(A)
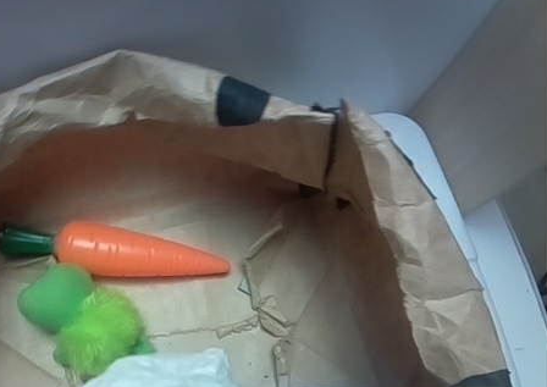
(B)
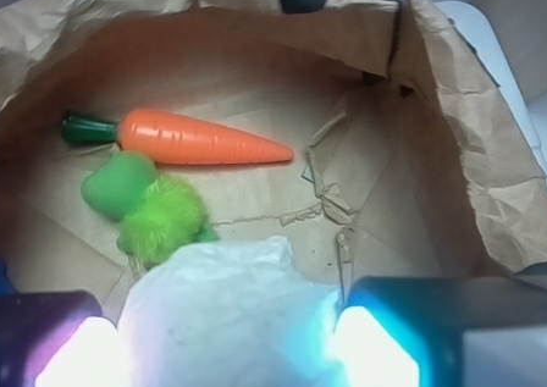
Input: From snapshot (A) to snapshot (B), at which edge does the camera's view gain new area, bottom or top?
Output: bottom
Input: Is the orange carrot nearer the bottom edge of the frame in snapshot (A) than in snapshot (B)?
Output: yes
